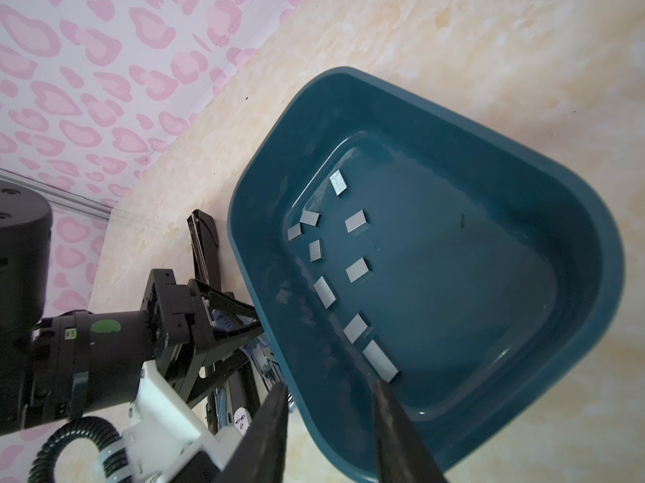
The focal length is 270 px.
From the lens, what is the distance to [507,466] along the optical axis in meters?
0.14

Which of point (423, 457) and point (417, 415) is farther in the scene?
point (417, 415)

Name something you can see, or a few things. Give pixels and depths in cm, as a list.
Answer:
- teal plastic bin (530, 200): 13.2 cm
- black stapler (202, 234): 36.5 cm

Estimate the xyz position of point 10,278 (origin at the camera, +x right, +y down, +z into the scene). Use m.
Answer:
(-0.139, 0.015, 0.124)

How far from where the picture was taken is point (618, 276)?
8.7cm

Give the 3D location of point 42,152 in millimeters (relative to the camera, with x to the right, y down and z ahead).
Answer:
(-652, -194, 646)

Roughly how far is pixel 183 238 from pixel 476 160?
437 millimetres

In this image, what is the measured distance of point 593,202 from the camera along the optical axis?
0.316 ft

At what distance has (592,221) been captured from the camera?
0.10 m

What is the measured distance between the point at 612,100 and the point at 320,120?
0.645 ft

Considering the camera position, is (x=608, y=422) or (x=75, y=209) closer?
(x=608, y=422)

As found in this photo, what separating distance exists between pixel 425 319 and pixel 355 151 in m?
0.16

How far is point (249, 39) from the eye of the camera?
0.50m

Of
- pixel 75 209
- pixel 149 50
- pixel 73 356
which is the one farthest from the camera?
pixel 75 209

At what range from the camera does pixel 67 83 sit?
0.53 meters

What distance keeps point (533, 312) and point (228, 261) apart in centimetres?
31.4

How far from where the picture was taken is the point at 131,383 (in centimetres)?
17.4

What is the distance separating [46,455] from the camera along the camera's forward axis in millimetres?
146
